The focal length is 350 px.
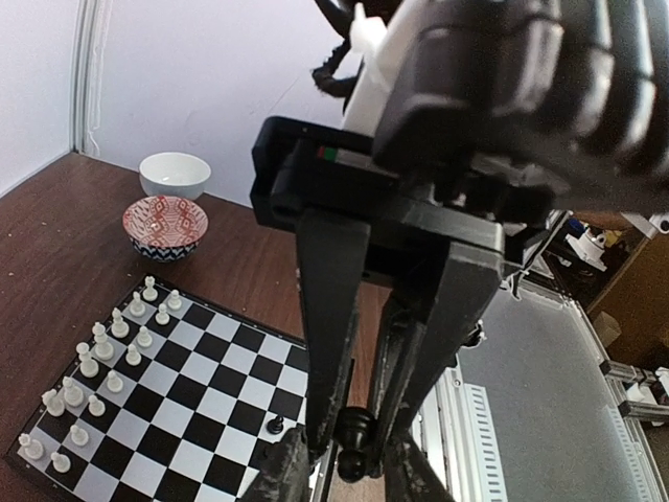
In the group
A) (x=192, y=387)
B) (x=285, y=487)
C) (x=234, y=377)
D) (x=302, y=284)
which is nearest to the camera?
(x=285, y=487)

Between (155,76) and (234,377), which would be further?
(155,76)

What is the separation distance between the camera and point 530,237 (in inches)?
4.33

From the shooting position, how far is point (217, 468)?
0.258 metres

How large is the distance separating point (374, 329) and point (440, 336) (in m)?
0.403

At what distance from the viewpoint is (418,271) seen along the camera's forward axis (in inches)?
4.68

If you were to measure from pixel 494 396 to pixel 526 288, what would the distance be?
1.294 ft

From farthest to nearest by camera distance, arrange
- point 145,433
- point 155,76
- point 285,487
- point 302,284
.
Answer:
point 155,76, point 145,433, point 302,284, point 285,487

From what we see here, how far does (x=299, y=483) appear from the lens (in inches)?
2.70

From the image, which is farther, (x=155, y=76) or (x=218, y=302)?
(x=155, y=76)

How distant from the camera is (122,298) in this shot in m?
0.370

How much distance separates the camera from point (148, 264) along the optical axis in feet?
1.406

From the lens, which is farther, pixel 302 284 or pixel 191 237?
pixel 191 237

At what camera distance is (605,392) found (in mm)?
551

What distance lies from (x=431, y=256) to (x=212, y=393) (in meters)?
0.290

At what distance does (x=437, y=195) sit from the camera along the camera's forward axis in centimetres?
9.6

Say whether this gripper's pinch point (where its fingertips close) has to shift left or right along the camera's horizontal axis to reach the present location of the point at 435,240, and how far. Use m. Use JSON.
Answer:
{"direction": "right", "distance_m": 0.025}

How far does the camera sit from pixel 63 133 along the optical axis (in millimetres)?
543

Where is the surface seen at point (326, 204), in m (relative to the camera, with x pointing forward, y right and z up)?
(0.094, -0.005, 0.015)

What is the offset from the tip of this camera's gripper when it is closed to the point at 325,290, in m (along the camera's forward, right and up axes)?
(0.001, -0.006, 0.045)

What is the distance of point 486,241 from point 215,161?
637 mm

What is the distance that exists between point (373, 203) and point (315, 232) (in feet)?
0.059

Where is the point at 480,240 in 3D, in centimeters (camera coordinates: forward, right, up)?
(9.7, 4.0, 0.6)

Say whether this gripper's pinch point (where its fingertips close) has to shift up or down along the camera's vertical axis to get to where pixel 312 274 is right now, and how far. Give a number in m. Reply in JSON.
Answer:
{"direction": "up", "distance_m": 0.049}

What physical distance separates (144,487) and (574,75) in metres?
0.335

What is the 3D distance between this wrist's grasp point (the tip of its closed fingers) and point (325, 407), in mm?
13

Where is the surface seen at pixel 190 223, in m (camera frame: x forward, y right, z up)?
(0.477, -0.222, 0.054)
